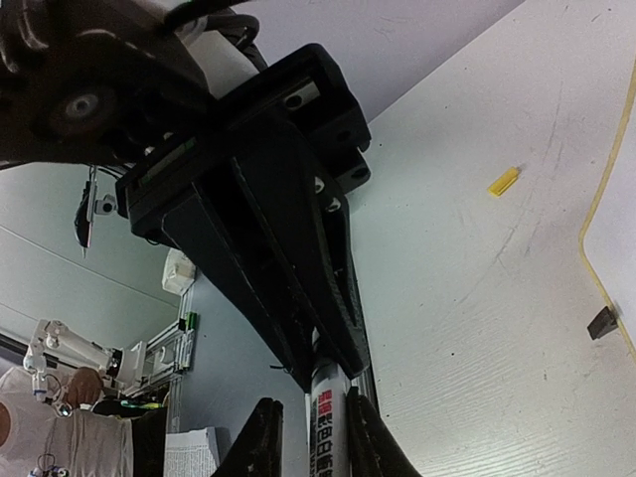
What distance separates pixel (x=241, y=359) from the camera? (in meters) It's 0.585 m away.
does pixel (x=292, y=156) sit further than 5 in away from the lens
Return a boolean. False
